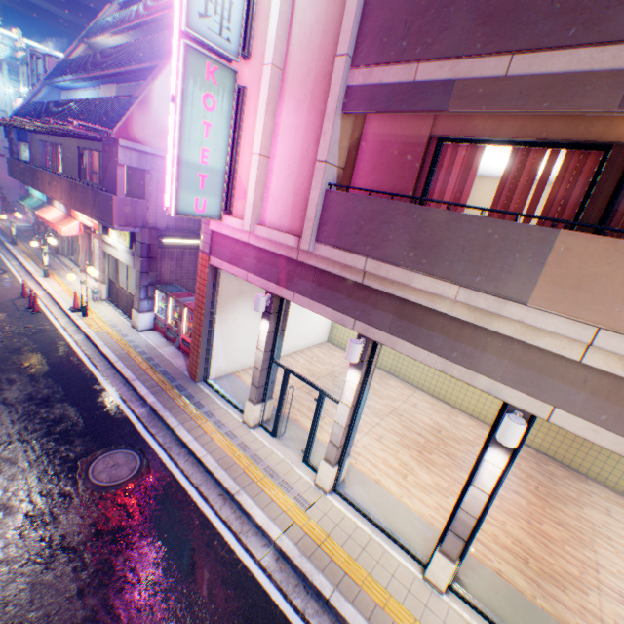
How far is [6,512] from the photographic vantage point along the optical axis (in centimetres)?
607

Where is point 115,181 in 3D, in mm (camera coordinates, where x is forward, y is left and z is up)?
(11141, 7015, 4648)

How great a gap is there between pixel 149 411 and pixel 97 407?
1460 millimetres

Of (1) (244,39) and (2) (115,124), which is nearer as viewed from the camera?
(1) (244,39)

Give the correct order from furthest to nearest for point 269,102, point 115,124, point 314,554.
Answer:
point 115,124 → point 269,102 → point 314,554

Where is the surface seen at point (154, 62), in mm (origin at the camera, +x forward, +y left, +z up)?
(12281, 6198, 9806)

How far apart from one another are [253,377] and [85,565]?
16.1ft

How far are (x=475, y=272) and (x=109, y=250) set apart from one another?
1524cm

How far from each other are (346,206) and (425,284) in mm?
2160

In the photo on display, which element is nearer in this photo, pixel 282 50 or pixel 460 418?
pixel 282 50

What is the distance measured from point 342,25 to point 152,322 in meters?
12.4

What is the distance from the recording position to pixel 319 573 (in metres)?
5.98

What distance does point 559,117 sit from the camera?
499 centimetres

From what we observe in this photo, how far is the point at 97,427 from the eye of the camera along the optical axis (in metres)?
8.44

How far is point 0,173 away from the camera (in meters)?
28.7

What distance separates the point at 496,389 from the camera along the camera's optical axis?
197 inches

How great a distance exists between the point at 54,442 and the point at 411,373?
1240cm

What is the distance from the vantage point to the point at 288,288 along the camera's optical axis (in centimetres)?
761

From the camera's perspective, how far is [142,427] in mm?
8758

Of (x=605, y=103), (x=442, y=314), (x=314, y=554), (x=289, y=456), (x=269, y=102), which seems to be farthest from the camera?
(x=289, y=456)

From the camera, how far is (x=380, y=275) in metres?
5.81

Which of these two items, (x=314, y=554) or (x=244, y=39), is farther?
(x=244, y=39)

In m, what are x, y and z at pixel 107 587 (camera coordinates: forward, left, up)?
(5.32, 3.48, -4.69)
